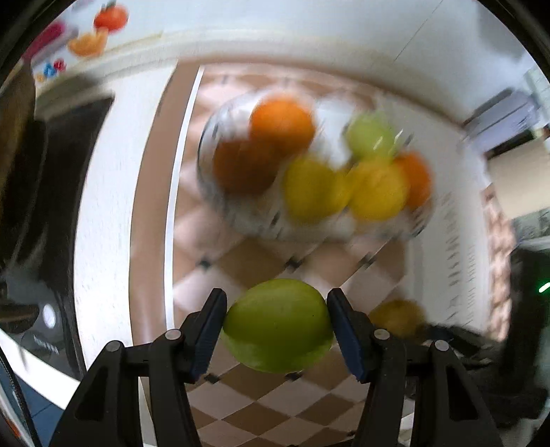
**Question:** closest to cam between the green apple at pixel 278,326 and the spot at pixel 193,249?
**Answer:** green apple at pixel 278,326

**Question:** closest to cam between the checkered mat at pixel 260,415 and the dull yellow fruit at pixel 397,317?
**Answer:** dull yellow fruit

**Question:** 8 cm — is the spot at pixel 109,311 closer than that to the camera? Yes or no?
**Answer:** no

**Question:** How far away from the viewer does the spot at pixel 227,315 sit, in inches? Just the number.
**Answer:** 3.8

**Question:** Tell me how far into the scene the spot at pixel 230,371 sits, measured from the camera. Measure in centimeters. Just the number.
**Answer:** 17.1

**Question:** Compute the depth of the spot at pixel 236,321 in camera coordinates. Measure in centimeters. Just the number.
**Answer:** 8.9

